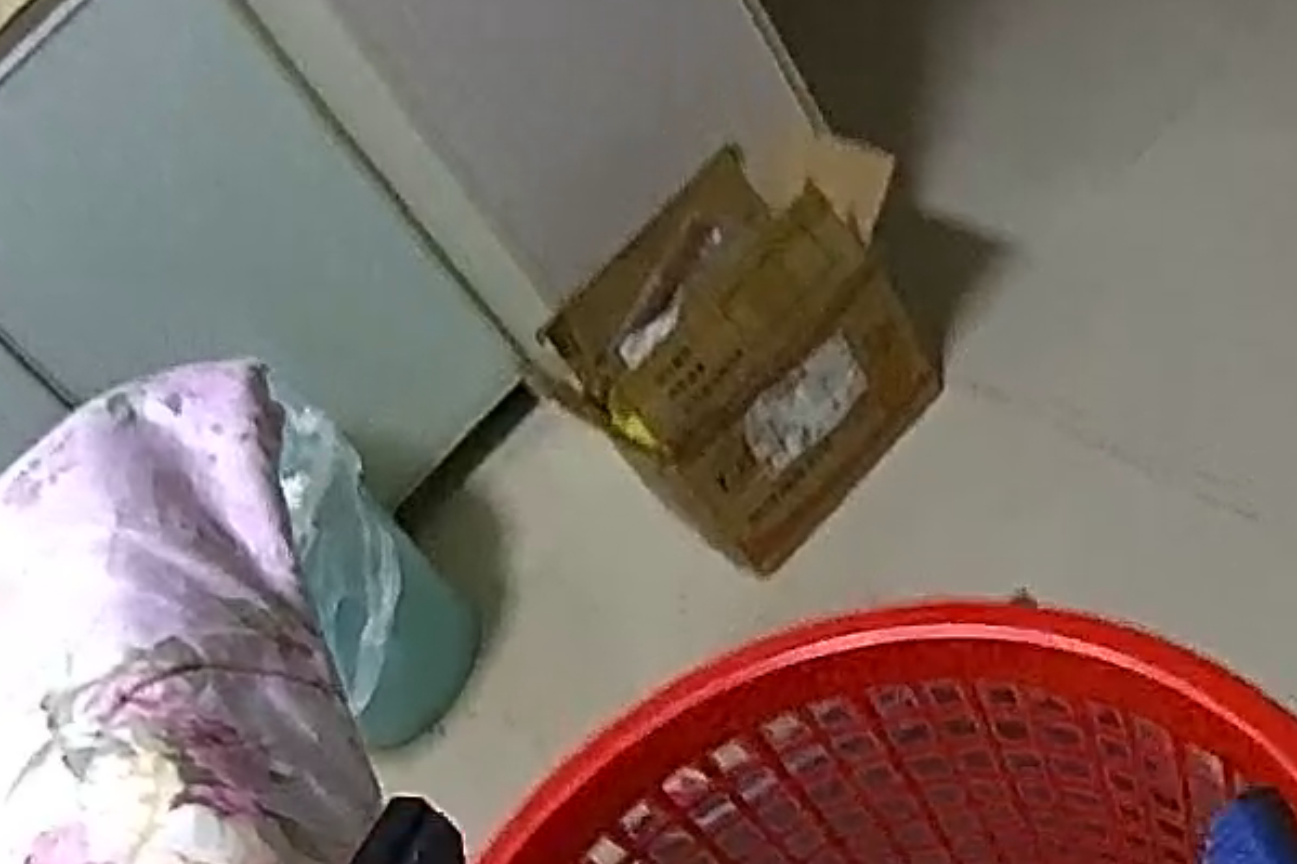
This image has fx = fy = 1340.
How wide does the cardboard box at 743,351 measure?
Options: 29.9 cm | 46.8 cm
29.9 cm
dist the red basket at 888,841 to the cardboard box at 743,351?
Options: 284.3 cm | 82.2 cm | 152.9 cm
82.2 cm
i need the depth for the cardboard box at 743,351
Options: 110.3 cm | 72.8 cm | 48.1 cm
110.3 cm
